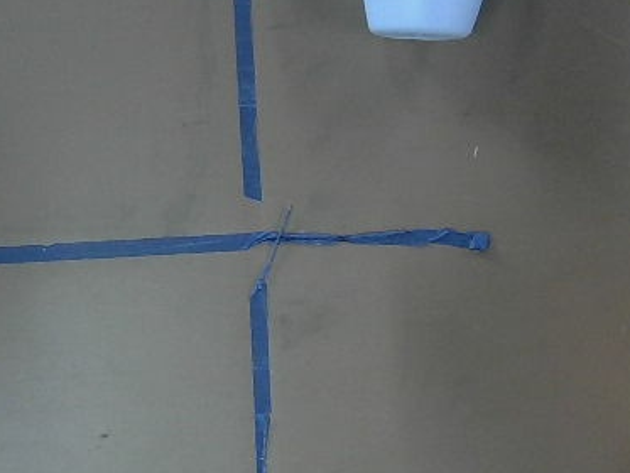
> What depth would a depth sensor at the camera report for the surface at column 340, row 156?
Looks like 44.5 cm.
> the depth at the surface at column 264, row 115?
Around 44.0 cm.
> please estimate depth for the surface at column 114, row 119
I'd say 43.4 cm.
> distance from camera to the surface at column 568, row 353?
Looks like 46.4 cm.
> Looking at this photo, what's the depth of the surface at column 181, row 171?
I'd estimate 43.8 cm.
> What's the spatial distance between the surface at column 114, row 119 and the surface at column 340, row 156?
I get 12.8 cm.
> From this vantage point, how far off is the surface at column 482, row 164?
Maybe 45.2 cm.
> From this vantage point, how far off is the surface at column 318, row 456?
It's about 45.6 cm away.
